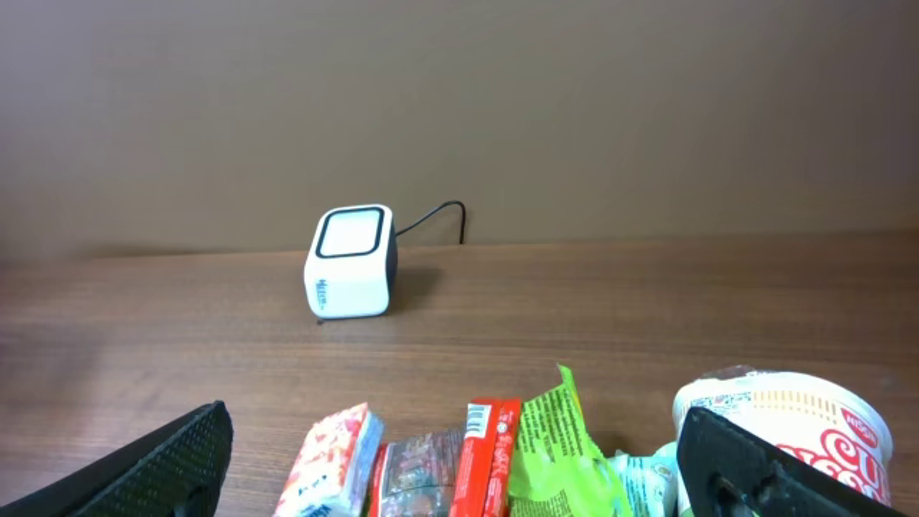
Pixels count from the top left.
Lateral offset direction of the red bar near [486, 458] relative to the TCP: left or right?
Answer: I'd say right.
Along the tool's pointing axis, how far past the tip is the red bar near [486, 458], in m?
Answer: Still 0.121 metres.
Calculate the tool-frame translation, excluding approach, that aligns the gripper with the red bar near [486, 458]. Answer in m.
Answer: It's 0.017 metres right and 0.143 metres down in the gripper's frame.
